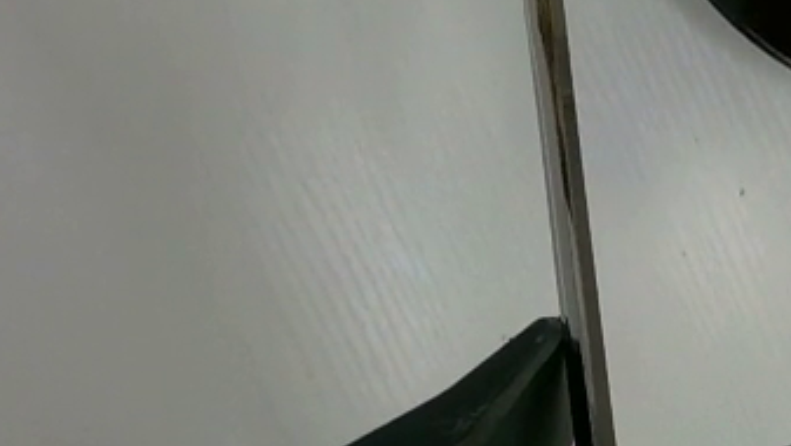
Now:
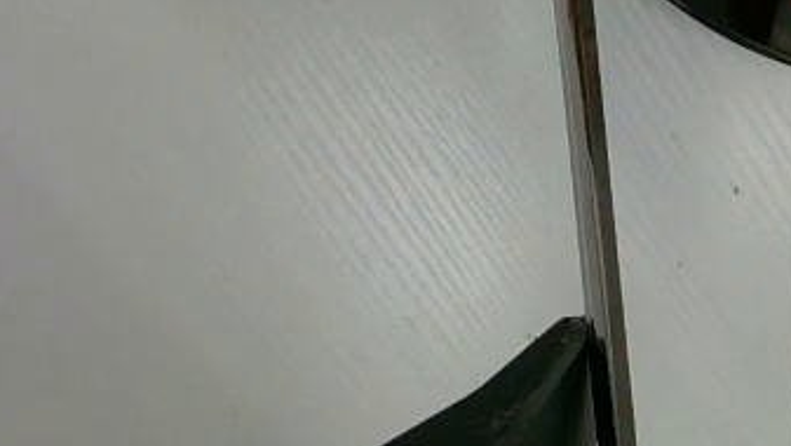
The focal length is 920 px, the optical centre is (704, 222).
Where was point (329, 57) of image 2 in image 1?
[410, 31]
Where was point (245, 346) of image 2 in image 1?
[272, 288]
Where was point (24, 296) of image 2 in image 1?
[69, 217]
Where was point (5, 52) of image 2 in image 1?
out of view
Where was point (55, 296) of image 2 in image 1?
[99, 221]
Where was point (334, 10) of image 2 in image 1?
out of view
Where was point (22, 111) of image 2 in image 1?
[116, 43]
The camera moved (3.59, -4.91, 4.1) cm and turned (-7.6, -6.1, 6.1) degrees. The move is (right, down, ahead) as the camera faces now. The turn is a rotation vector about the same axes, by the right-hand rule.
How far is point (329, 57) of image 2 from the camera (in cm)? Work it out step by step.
Same point in image 1: (410, 31)
Lens distortion: small
Without the rotation = (410, 31) rotated by (7.6, 6.1, -6.1) degrees = (482, -65)
Parallax in x = 482 − 329 = 153 px
Pixels from centre = 482 − 704 = -222 px
Depth = (focal length × move right − pixels from centre × move ahead) / parallax = (920 × 3.59 − (-222) × 4.1) / 153 = (3302.8 − (-910.2)) / 153 = 4213 / 153 = 27.5 cm
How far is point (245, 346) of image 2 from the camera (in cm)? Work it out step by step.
Same point in image 1: (272, 288)
Lens distortion: small
Without the rotation = (272, 288) rotated by (7.6, 6.1, -6.1) degrees = (390, 204)
Parallax in x = 390 − 245 = 145 px
Pixels from centre = 390 − 704 = -314 px
Depth = (focal length × move right − pixels from centre × move ahead) / parallax = (920 × 3.59 − (-314) × 4.1) / 145 = (3302.8 − (-1287.4)) / 145 = 4590.2 / 145 = 31.7 cm
